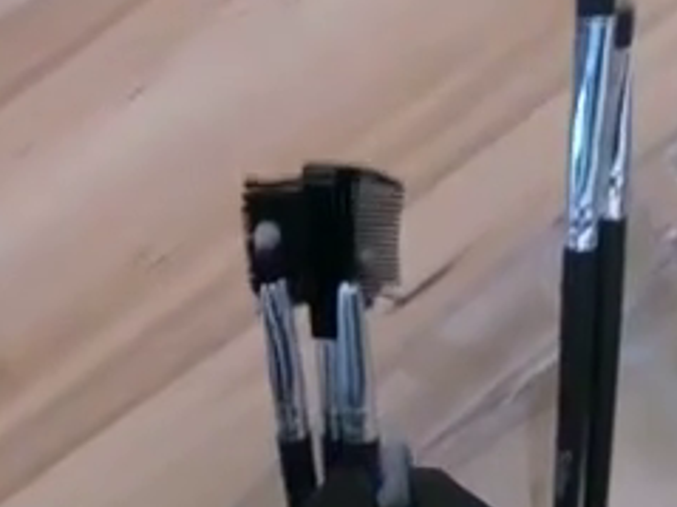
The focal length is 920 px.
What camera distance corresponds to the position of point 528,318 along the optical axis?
0.253 metres

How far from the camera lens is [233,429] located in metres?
0.253

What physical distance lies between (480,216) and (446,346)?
0.040 m

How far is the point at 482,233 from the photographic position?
0.869 feet

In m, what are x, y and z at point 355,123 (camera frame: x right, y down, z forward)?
(0.005, -0.038, 0.283)

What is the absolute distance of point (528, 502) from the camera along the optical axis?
0.769ft

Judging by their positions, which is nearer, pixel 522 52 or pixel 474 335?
pixel 474 335

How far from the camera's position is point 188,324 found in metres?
0.266

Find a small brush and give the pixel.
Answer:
(327,295)

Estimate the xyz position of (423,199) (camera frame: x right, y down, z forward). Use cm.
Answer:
(2.4, -1.5, 27.1)

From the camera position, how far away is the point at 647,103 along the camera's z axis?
27.3 centimetres

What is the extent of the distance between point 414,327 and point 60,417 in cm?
10.5

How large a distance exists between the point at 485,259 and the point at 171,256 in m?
0.092

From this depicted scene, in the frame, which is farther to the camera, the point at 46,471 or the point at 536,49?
the point at 536,49

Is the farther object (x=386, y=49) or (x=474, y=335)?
(x=386, y=49)

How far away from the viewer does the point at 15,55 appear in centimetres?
30.9

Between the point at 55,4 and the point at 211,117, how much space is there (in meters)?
0.073

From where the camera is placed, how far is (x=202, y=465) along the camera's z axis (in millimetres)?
250
